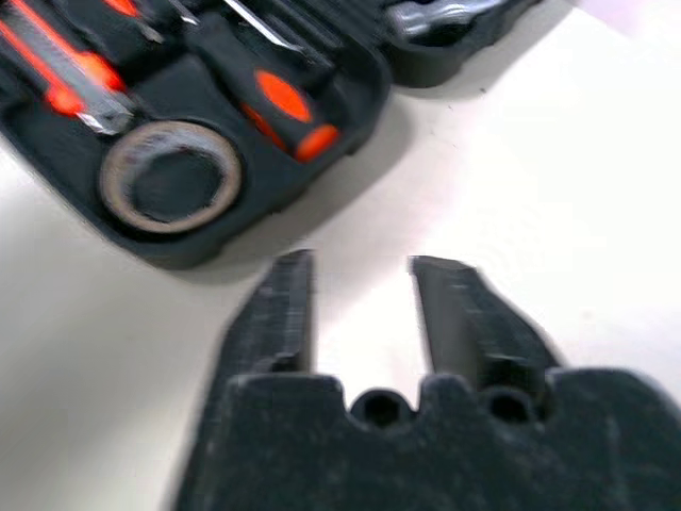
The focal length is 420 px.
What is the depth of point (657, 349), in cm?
17.3
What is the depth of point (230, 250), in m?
0.183
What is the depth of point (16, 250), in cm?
18.1
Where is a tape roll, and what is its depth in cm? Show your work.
Location: (162, 138)
Edge pixels: (100, 177), (242, 177)
Apparent size = 242 - 100 = 142 px
Real size ≈ 5.8 cm
Distance from the camera = focal length * real size / apparent size = 420 * 5.8 / 142 = 17.2 cm
